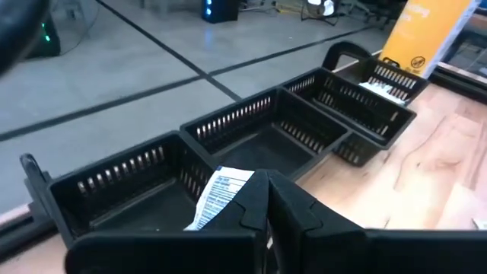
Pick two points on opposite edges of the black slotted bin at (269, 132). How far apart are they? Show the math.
Real size ≈ 14.5 cm
Edges: (201, 117), (339, 143)
Size in the image = √((339 - 201)² + (143 - 117)²) = 140 px
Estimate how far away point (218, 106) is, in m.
1.729
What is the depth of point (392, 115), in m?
0.340
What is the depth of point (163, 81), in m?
1.887
